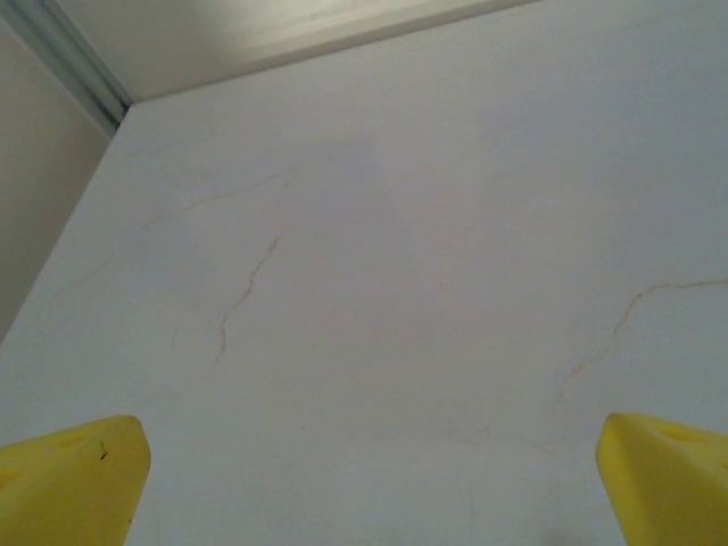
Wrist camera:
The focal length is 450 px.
Query: Measure point (647,284) to point (276,69), straight line.
Options: 14.6 inches | 24.4 inches
Result: 14.6 inches
Query: How far off is point (647,284) from whoever took this picture?
Options: 8.4 inches | 4.4 inches | 2.3 inches | 16.1 inches
Result: 8.4 inches
Query: Estimate, in the real 3D scene, the distance from point (383,358) to point (203,387).
Options: 2.6 inches | 4.1 inches
Result: 4.1 inches
Query: Along the viewing direction, how far away is point (203,387)?
Options: 6.7 inches | 14.3 inches | 9.8 inches
Result: 9.8 inches
Query: How far off is point (276,69) from whoever took this picture?
Options: 29.9 inches | 9.7 inches | 17.0 inches | 5.5 inches
Result: 17.0 inches
Query: Between point (75,257) and point (324,407), which is nearer the lens?
Options: point (324,407) | point (75,257)
Result: point (324,407)
Query: what depth is point (220,502) at
Options: 4.1 inches | 8.2 inches | 1.0 inches | 2.1 inches
Result: 8.2 inches
Query: How long would a straight line from point (75,257) to point (324,407) be?
Options: 6.5 inches | 10.1 inches
Result: 10.1 inches
